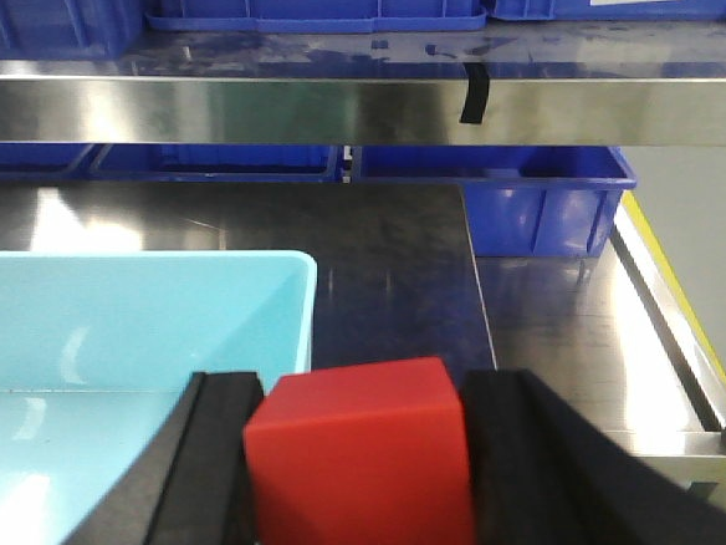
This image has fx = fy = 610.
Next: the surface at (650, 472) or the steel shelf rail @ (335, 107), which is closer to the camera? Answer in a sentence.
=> Out of the surface at (650, 472) and the steel shelf rail @ (335, 107), closest to the camera is the surface at (650, 472).
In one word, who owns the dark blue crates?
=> Unknown
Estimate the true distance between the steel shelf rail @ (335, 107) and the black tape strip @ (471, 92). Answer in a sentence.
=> The estimated distance from the black tape strip @ (471, 92) to the steel shelf rail @ (335, 107) is 11.3 centimetres.
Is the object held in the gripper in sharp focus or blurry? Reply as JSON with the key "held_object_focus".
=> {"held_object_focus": "blurry"}
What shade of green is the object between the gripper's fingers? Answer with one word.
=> Red
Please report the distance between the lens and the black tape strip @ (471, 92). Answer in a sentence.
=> Seen from the camera, the black tape strip @ (471, 92) lies at a depth of 49.7 centimetres.
